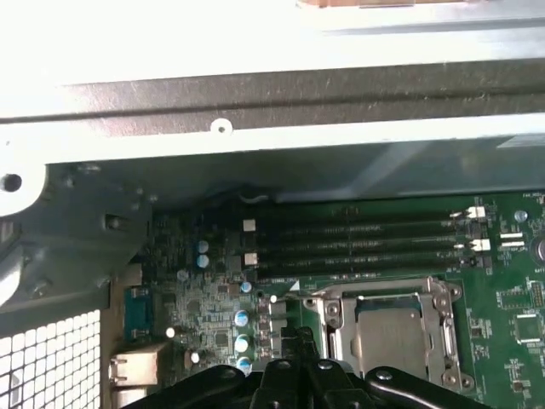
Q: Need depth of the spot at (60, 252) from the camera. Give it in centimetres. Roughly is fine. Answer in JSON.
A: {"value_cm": 11}
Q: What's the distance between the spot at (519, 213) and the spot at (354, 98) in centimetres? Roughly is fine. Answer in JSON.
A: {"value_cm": 21}
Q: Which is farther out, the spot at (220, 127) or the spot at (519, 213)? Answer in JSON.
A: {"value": "spot at (519, 213)"}
